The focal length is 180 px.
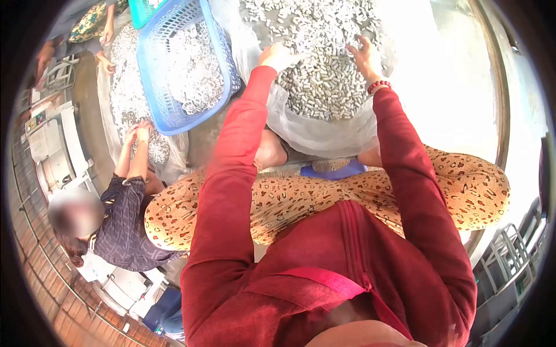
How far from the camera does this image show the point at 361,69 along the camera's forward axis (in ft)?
1.024

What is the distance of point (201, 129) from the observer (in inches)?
26.31

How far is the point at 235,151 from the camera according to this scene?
285mm

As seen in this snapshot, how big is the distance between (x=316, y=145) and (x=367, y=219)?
288 millimetres

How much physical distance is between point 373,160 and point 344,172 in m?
0.101

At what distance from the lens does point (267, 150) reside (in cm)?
48.4

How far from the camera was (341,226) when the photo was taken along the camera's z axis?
223mm

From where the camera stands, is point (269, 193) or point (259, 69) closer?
point (259, 69)

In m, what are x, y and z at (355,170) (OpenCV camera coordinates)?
(0.215, -0.018, 0.490)

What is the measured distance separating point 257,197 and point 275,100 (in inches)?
10.89

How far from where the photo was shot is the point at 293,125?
46.0cm

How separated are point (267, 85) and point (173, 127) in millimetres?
389

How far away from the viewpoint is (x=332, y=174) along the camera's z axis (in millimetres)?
518

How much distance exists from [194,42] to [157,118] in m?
0.301

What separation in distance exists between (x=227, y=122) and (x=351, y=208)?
0.834ft

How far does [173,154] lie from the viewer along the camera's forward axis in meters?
0.651

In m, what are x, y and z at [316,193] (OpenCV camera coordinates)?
(0.079, 0.037, 0.400)

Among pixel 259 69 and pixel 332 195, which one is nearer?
pixel 259 69

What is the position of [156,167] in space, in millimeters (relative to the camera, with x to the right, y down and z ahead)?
(-689, -49, 800)

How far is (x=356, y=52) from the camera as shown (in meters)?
0.307
